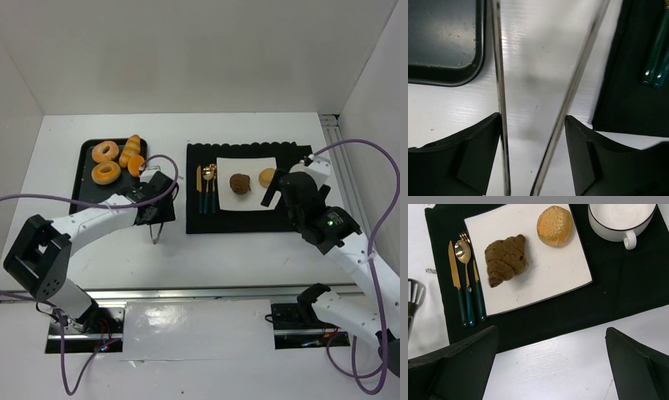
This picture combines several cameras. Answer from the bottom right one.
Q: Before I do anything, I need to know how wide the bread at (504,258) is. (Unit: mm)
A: 66
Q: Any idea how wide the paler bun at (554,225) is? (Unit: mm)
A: 63
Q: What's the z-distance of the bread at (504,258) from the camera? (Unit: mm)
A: 313
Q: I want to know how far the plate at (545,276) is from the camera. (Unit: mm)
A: 348
